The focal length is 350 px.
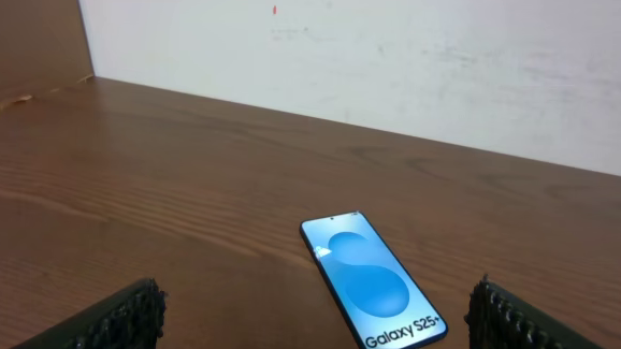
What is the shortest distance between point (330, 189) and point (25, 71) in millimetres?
510

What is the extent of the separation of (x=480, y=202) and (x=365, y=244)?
20.0 cm

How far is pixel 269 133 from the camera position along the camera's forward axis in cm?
54.9

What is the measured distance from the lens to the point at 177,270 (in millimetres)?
305

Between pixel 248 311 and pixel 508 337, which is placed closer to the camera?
pixel 508 337

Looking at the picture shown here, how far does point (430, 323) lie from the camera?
274mm

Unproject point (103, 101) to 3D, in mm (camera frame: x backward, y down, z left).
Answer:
(-584, -121, 343)

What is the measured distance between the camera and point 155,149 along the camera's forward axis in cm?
47.1

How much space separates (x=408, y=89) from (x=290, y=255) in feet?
1.19

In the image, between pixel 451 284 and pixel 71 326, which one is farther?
pixel 451 284

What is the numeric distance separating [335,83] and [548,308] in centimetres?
42.5

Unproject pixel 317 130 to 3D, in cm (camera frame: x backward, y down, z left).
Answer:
(-58.0, -7.3, -1.2)

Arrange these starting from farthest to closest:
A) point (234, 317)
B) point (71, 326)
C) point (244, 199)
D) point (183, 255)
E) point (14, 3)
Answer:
point (14, 3) → point (244, 199) → point (183, 255) → point (234, 317) → point (71, 326)

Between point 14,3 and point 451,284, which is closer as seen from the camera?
point 451,284

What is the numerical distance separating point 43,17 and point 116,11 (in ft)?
0.34

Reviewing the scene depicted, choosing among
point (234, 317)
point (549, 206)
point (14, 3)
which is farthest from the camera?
point (14, 3)

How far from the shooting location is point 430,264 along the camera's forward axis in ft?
1.12

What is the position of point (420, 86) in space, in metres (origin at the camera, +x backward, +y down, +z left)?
(-0.558, -0.142, -0.178)

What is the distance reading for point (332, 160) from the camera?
0.50 metres

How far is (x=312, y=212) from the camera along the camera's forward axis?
393 millimetres

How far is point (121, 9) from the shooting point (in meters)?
0.59

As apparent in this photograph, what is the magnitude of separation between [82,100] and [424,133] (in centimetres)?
57.5

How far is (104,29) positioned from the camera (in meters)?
0.62
